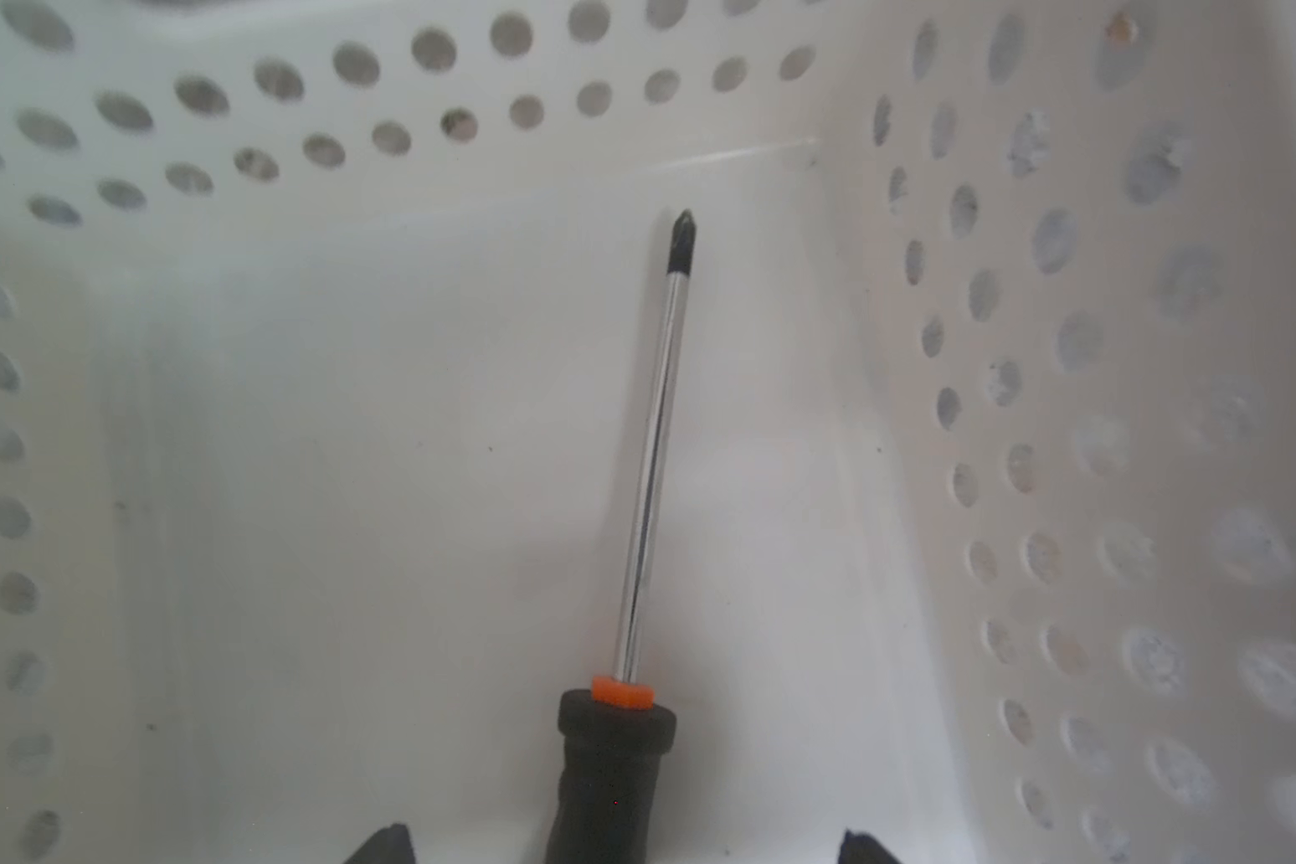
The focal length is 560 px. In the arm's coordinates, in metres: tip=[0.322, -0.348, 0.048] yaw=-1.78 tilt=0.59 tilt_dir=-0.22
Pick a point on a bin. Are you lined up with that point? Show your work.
Bin: pixel (1106, 435)
Where the gripper would land: (634, 786)
Gap right in the picture ≈ 0.070 m
Gap up in the picture ≈ 0.060 m
Picture right, in the arm's axes = (cos(yaw), sin(yaw)) = (cos(-1.78), sin(-1.78)) = (-0.208, -0.978)
Picture up, in the arm's axes = (-sin(yaw), cos(yaw)) = (0.978, -0.208)
Move = gap right × picture right + gap up × picture up = 0.070 × (-0.208, -0.978) + 0.060 × (0.978, -0.208) = (0.044, -0.081) m
Goal = tip + move = (0.322, -0.348) + (0.044, -0.081) = (0.366, -0.429) m
Distance to move = √(0.044² + (-0.081)²) = 0.092 m
Lined up (within 0.02 m)? 0.092 ≥ 0.02, so no
